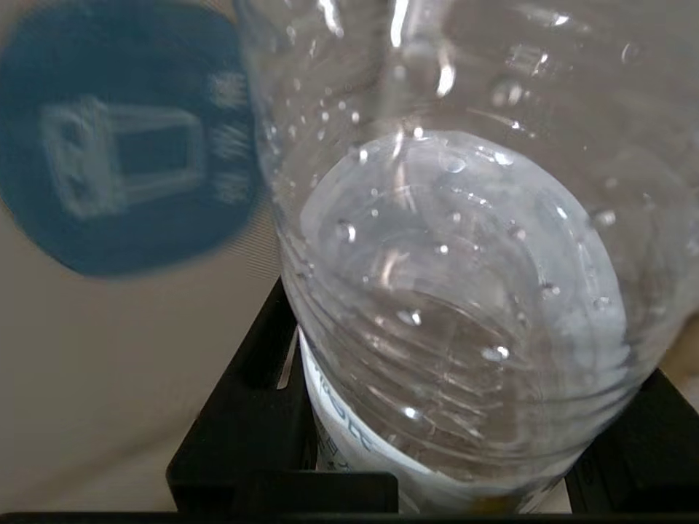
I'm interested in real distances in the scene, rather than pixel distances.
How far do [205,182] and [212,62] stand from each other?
0.130ft

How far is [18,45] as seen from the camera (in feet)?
0.398

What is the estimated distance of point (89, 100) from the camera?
13.6cm

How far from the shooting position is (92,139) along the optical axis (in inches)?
5.52

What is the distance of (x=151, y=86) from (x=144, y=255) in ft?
0.183

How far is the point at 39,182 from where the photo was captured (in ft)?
0.448

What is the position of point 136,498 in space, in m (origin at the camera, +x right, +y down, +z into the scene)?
(-0.090, 0.101, 0.204)

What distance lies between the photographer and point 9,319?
14.7 cm

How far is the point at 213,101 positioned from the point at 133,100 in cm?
2.5

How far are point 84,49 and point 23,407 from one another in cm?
11.5

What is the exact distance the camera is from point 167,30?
141 mm

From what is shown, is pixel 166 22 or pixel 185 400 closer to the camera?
pixel 166 22

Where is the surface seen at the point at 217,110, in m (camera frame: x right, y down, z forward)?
(-0.044, -0.051, 0.161)

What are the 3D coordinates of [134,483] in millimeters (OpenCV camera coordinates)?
(-89, 92, 199)

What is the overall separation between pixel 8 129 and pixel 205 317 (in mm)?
93

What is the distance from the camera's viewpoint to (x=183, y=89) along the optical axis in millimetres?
151

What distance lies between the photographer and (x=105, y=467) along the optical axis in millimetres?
192

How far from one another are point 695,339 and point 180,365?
1.957 feet

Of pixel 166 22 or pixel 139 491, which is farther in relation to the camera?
pixel 139 491

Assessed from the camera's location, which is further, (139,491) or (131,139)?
(139,491)

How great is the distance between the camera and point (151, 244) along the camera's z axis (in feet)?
0.545
